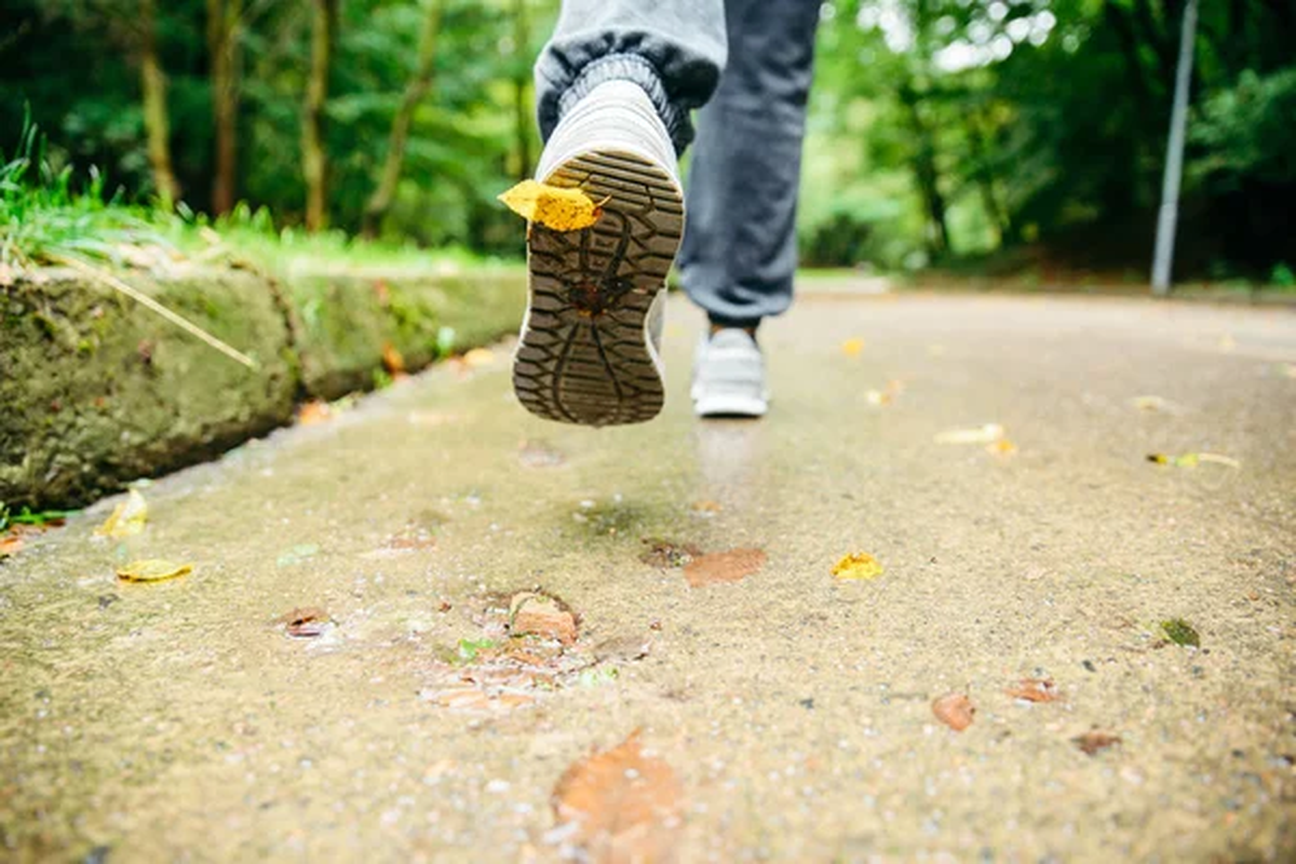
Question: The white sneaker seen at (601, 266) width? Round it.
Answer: 9 centimeters.

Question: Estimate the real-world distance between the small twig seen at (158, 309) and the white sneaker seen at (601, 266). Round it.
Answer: 44 centimeters.

